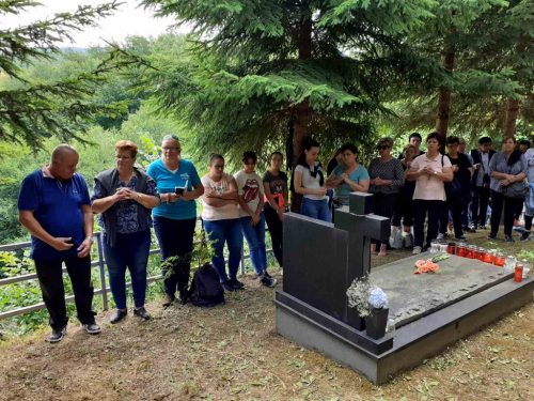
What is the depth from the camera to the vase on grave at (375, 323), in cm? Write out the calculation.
Opposite edges: (376, 308), (376, 339)
Physical span across the view ≈ 24.8 cm
Span in the image = 339 − 308 = 31 px
Focal length ≈ 390 px
Depth = focal length × physical span ÷ span in the image = 390 × 24.8 ÷ 31 = 312.0 cm
